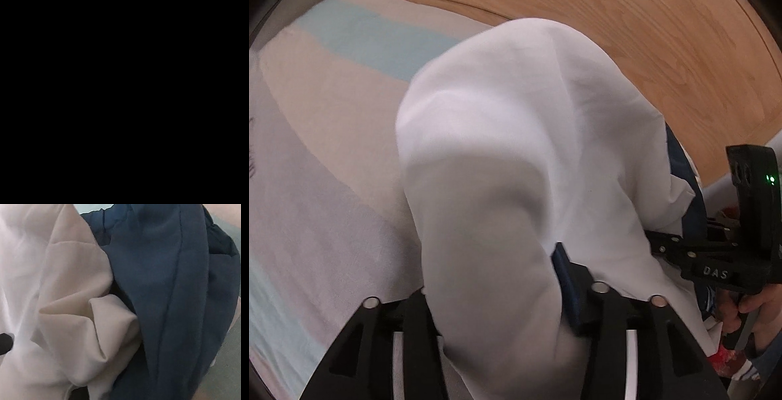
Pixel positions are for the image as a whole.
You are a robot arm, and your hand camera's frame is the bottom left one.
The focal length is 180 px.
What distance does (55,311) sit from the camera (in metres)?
0.083

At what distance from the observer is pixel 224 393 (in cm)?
10.9

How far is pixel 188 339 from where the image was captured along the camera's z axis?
0.069 meters

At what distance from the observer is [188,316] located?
2.82 inches

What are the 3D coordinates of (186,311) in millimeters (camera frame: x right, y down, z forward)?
(28, 4, 72)

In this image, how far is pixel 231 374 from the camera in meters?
0.114

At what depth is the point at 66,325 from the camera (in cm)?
7.8

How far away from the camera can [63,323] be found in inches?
3.08

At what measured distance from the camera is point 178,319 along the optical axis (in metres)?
0.072

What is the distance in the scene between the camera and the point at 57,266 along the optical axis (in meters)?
0.092
